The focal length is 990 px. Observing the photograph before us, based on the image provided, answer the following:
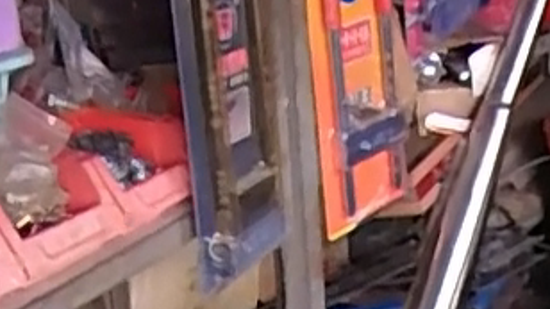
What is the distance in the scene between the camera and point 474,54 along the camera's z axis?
46.71 inches

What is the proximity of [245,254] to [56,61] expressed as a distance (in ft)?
0.834

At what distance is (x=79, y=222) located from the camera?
2.454ft

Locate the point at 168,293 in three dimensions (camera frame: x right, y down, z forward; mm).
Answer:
(-145, 190, 1350)

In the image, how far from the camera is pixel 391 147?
108.4 centimetres

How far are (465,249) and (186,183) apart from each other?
404 millimetres

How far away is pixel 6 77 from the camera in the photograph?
834 mm

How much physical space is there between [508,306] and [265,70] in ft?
2.252

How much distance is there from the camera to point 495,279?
1448mm

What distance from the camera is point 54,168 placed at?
2.611 feet

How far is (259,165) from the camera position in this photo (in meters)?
0.916

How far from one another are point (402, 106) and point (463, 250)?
0.576 feet

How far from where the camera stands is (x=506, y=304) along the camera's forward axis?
4.745 ft

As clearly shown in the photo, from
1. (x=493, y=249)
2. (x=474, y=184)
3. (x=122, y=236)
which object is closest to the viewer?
(x=122, y=236)

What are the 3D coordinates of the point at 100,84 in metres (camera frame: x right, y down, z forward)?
(-0.165, -0.066, 0.939)

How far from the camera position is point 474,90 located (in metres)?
1.210

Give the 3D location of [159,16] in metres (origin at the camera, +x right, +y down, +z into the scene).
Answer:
(-0.132, -0.157, 1.135)

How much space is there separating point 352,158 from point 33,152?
370 millimetres

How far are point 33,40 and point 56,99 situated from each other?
2.49 inches

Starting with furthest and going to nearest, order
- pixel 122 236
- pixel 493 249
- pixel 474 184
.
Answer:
pixel 493 249 > pixel 474 184 > pixel 122 236

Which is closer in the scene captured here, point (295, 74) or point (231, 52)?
point (231, 52)

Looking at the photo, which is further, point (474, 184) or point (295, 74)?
point (474, 184)

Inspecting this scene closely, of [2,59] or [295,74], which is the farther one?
[295,74]
